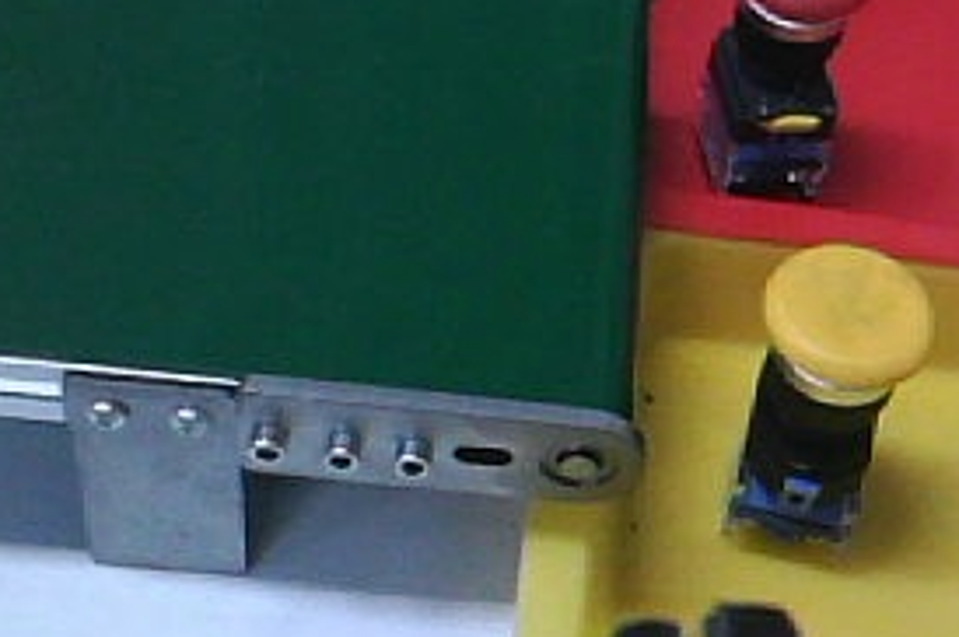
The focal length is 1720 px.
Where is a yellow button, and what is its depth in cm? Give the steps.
Position in the image: (845, 306)
Edges: (764, 318), (932, 318)
Span in the image = 932 − 764 = 168 px
Physical span ≈ 3.6 cm
Distance = focal length × physical span ÷ span in the image = 1720 × 3.6 ÷ 168 = 36.9 cm
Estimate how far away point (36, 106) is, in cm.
37.2
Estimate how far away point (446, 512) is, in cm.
40.8
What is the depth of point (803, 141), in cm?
46.2
